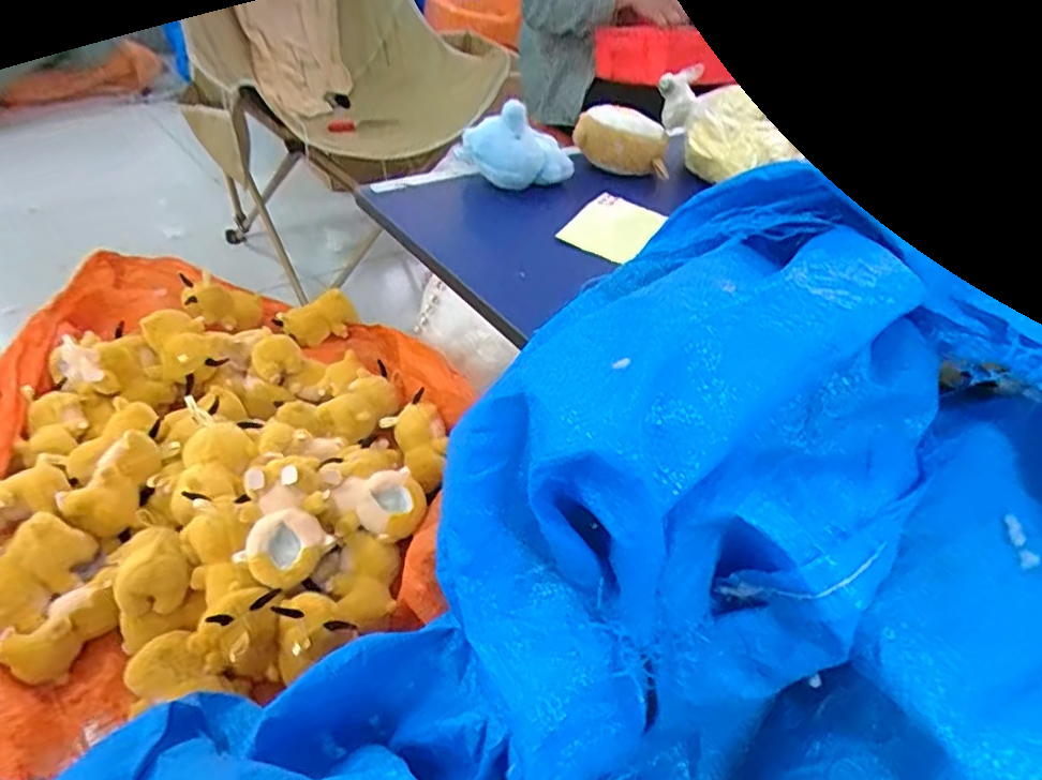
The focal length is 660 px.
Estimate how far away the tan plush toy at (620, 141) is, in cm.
75.6
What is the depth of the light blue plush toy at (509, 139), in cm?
69.1
